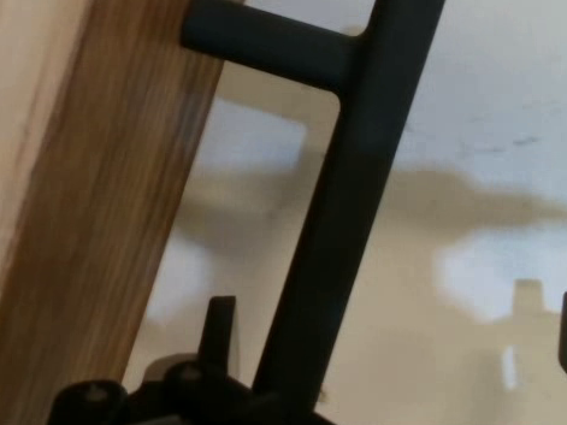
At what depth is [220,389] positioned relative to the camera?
122 millimetres

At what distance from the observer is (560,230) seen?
0.735ft

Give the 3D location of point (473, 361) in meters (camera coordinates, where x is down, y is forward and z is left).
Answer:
(0.045, 0.225, -0.058)

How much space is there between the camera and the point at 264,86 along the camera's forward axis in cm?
23.5

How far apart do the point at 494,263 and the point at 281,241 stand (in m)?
0.07

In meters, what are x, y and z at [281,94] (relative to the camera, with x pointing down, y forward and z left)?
(-0.038, 0.234, 0.001)

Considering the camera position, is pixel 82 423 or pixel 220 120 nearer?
pixel 82 423

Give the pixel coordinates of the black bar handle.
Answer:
[359,190]

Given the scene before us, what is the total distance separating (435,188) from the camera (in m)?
0.23

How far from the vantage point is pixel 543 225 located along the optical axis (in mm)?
224

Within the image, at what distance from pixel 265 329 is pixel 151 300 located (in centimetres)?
3.8

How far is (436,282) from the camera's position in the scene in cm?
22.7

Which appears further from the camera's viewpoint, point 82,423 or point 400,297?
point 400,297

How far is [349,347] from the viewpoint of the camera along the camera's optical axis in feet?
0.75

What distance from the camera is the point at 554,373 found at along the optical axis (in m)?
0.22

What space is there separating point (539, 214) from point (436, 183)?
32mm
